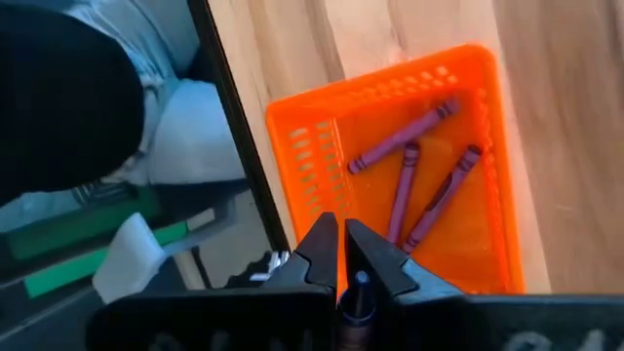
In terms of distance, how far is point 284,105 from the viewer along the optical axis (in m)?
0.168

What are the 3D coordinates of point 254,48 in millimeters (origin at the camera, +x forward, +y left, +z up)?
(238, 48, 96)

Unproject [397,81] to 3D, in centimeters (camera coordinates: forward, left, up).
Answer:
(14.6, -3.7, 4.4)

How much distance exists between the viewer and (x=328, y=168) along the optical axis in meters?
0.211

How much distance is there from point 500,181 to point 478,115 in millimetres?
61

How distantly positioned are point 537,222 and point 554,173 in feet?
0.097

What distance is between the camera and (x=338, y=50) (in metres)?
0.204

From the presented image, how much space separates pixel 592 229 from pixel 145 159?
460mm

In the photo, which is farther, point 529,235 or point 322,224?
point 529,235

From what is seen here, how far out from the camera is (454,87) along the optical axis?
0.171m

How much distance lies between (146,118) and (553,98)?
1.379 feet

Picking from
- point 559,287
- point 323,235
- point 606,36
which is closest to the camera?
point 323,235

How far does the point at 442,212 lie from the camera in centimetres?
19.5

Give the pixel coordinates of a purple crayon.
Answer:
(358,292)

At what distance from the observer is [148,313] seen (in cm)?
3.6

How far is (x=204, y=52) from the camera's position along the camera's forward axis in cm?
26.4

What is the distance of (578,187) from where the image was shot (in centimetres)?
16.0

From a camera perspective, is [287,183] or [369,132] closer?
[287,183]
